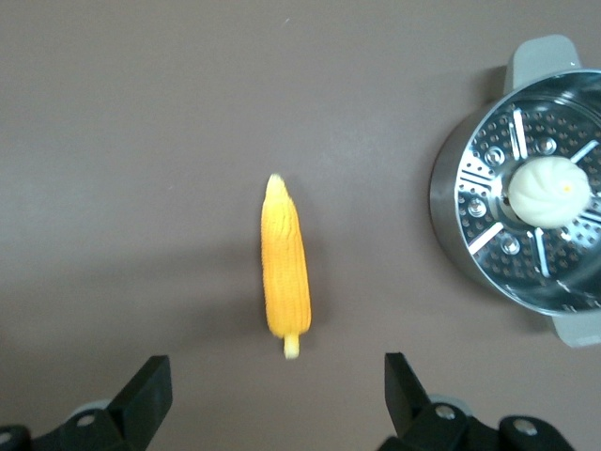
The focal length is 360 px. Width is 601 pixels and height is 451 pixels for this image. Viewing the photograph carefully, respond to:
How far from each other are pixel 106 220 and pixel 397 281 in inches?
14.06

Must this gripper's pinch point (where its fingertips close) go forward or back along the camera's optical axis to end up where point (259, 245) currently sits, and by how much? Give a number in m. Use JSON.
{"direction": "forward", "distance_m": 0.271}

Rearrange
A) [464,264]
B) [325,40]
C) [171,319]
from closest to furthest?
[464,264] → [325,40] → [171,319]

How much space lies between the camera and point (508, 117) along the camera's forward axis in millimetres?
413

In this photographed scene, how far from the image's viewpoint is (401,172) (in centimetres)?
42.6

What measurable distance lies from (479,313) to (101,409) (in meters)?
0.431

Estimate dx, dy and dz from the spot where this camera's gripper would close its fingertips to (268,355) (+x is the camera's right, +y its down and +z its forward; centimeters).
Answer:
(-3.2, 9.8, 28.1)

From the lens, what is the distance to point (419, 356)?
443 mm

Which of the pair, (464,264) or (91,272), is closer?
(464,264)

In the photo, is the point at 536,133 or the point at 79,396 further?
the point at 79,396

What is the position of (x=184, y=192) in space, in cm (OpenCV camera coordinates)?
(-14.0, -4.1, 43.1)

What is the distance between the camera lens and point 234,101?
0.421 meters

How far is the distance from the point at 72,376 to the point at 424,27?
59.6 cm

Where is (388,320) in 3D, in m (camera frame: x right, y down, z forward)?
(0.104, 0.114, 0.440)

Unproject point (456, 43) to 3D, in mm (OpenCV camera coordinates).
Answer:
(177, -210, 413)

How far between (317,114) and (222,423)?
1.300ft

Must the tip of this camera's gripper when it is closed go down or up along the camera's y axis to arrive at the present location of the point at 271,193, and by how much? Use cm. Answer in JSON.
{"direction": "up", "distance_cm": 9.7}

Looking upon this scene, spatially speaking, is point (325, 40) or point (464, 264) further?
point (325, 40)

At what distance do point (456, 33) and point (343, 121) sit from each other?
0.163 metres

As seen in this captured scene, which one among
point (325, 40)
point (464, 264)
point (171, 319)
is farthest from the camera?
point (171, 319)

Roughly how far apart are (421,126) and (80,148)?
15.84 inches

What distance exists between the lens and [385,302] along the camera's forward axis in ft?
1.437

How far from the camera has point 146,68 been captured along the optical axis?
42.0 centimetres

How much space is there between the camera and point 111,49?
418mm

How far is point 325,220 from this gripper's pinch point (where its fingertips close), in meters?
0.279

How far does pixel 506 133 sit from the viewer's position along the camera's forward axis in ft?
1.365

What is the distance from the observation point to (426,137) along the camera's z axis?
16.61 inches
